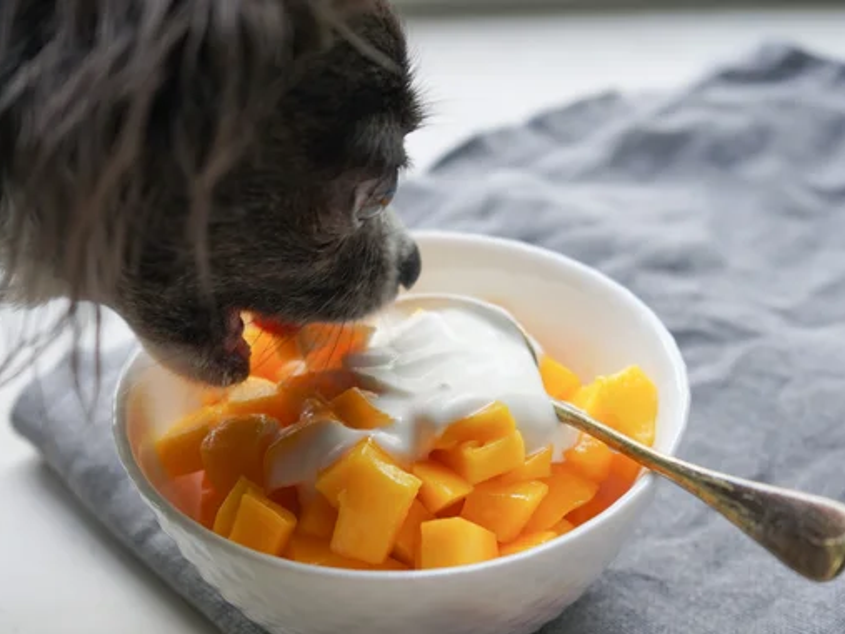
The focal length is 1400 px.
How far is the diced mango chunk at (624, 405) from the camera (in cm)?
37.2
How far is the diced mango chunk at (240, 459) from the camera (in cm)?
35.8
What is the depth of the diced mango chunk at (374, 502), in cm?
33.2
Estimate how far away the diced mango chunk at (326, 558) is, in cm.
34.0
